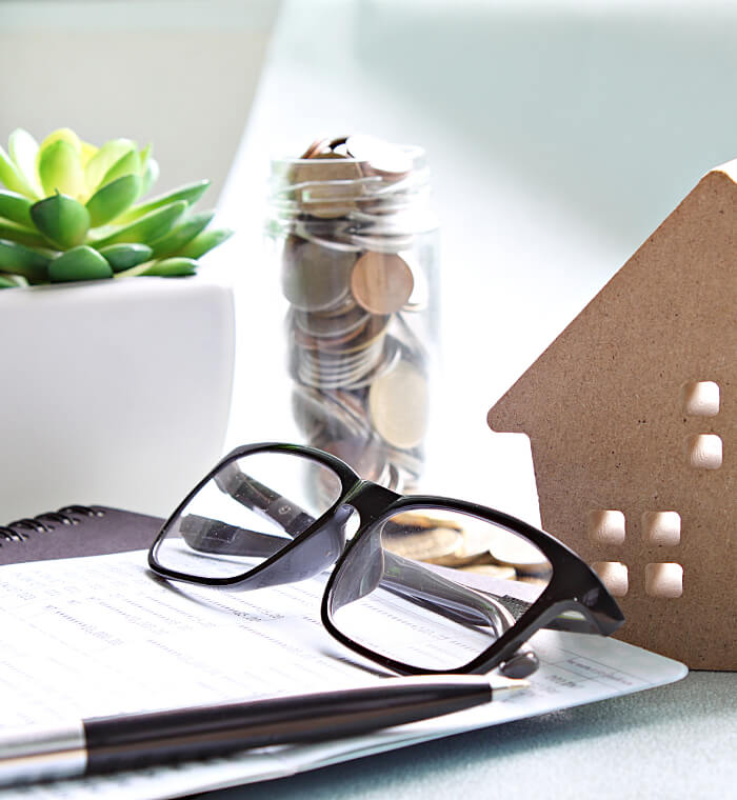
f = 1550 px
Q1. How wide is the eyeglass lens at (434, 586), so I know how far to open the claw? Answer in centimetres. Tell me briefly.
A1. 5.3 cm

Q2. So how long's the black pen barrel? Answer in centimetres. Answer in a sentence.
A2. It's about 7.9 cm long.

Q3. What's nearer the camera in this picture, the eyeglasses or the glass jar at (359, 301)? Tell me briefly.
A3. the eyeglasses

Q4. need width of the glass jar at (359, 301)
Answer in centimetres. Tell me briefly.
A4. 4.7 cm

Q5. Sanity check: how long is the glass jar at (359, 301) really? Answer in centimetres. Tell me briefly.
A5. Best guess, 10.7 cm.

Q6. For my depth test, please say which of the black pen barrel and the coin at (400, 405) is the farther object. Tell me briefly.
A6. Farther: the coin

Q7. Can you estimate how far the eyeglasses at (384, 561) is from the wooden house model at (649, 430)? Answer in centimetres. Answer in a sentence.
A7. My estimate is 7.1 cm.

